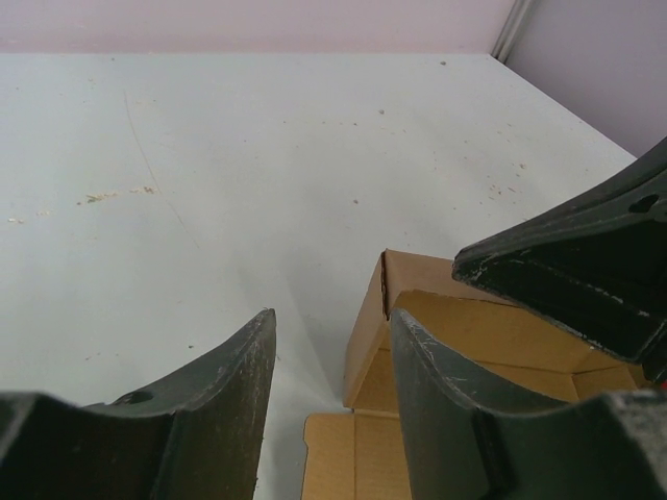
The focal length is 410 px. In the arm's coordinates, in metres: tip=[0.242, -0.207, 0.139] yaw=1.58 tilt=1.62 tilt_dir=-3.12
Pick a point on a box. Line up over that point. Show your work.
Box: at (355, 463)
Spot straight below the gripper: (290, 437)
Error right in the picture ≈ 0.041 m
Error up in the picture ≈ -0.012 m
Picture right, in the arm's axes = (cos(yaw), sin(yaw)) = (cos(1.58), sin(1.58)) = (-0.009, 1.000)
Picture up, in the arm's axes = (-sin(yaw), cos(yaw)) = (-1.000, -0.009)
Move = error right × picture right + error up × picture up = 0.041 × (-0.009, 1.000) + (-0.012) × (-1.000, -0.009) = (0.012, 0.041) m
Goal = tip + move = (0.242, -0.207) + (0.012, 0.041) = (0.254, -0.166) m
Distance to move = √(0.012² + 0.041²) = 0.043 m
Lined up before moving (within 0.02 m)? 0.043 ≥ 0.02, so no
